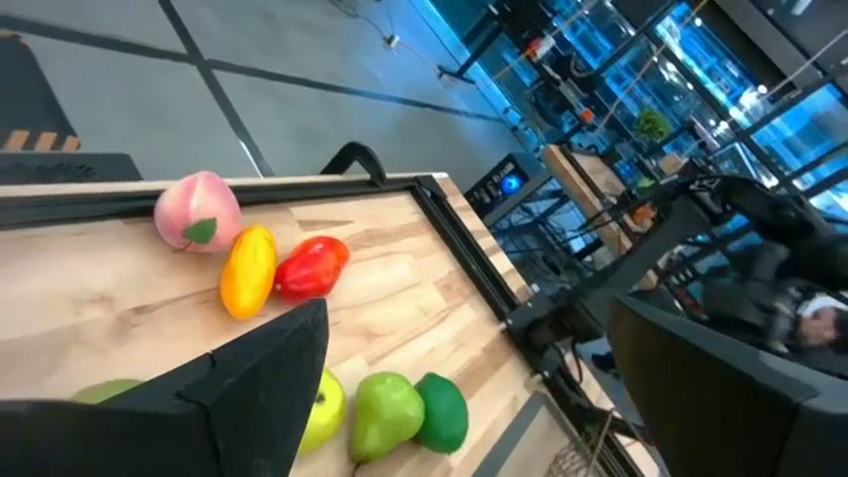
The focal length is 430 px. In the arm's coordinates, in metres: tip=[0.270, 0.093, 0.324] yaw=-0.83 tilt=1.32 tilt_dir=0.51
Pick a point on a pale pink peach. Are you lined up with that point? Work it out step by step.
Pale pink peach: at (199, 199)
Where the gripper would land if lowered straight down: below the image
Gap right in the image ≈ -0.076 m
Gap up in the image ≈ 0.271 m
Image right, in the arm's axes = (cos(yaw), sin(yaw)) = (cos(-0.83), sin(-0.83)) = (0.675, -0.738)
Image up, in the arm's axes = (-sin(yaw), cos(yaw)) = (0.738, 0.675)
Move = gap right * image right + gap up * image up = -0.076 * (0.675, -0.738) + 0.271 * (0.738, 0.675) = (0.149, 0.239) m
New position = tip + move = (0.270, 0.093) + (0.149, 0.239) = (0.419, 0.332) m
Length of the move = sqrt(0.149^2 + 0.239^2) = 0.282 m
Lined up (within 0.02 m)? 0.282 >= 0.02, so no
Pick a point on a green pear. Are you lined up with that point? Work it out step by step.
Green pear: at (390, 403)
Where the gripper would land if lowered straight down: below the image
Gap right in the image ≈ 0.173 m
Gap up in the image ≈ 0.159 m
Image right, in the arm's axes = (cos(yaw), sin(yaw)) = (cos(-0.83), sin(-0.83)) = (0.675, -0.738)
Image up, in the arm's axes = (-sin(yaw), cos(yaw)) = (0.738, 0.675)
Move = gap right * image right + gap up * image up = 0.173 * (0.675, -0.738) + 0.159 * (0.738, 0.675) = (0.234, -0.020) m
New position = tip + move = (0.270, 0.093) + (0.234, -0.020) = (0.504, 0.073) m
Length of the move = sqrt(0.234^2 + (-0.020)^2) = 0.235 m
Lined up (within 0.02 m)? 0.235 >= 0.02, so no
